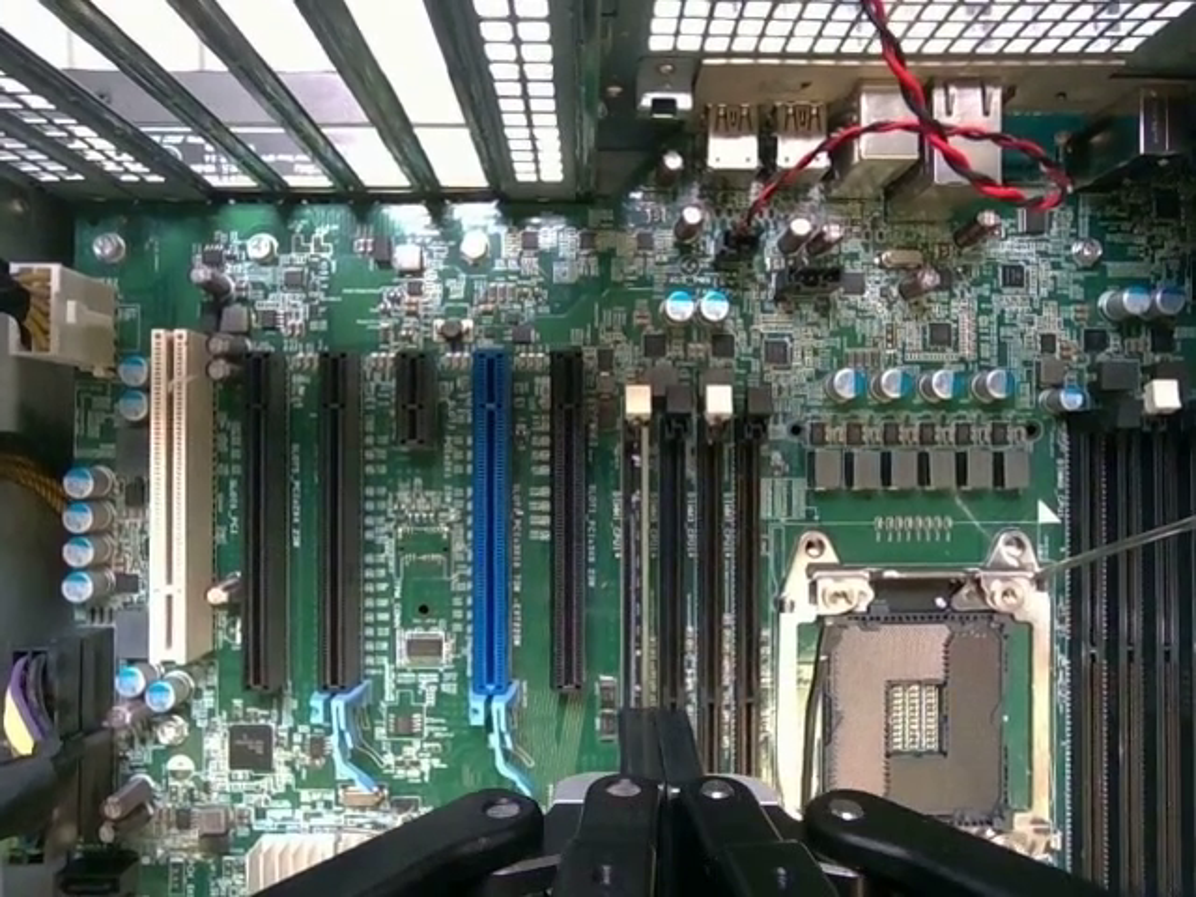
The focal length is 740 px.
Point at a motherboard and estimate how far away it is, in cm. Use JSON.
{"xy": [475, 481], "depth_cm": 19.4}
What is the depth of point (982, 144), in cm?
17.5
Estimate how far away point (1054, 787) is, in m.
0.20
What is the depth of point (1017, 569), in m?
0.20
